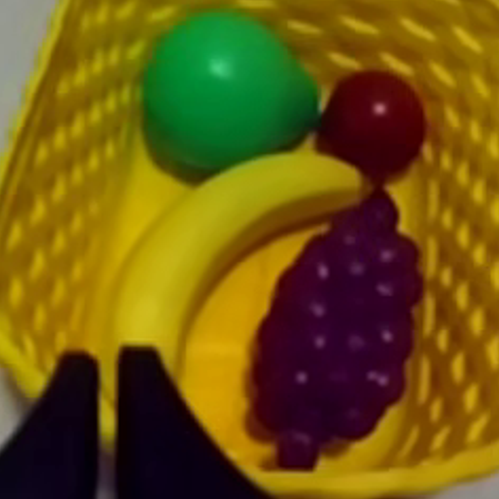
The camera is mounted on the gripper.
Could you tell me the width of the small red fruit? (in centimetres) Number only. 4.4
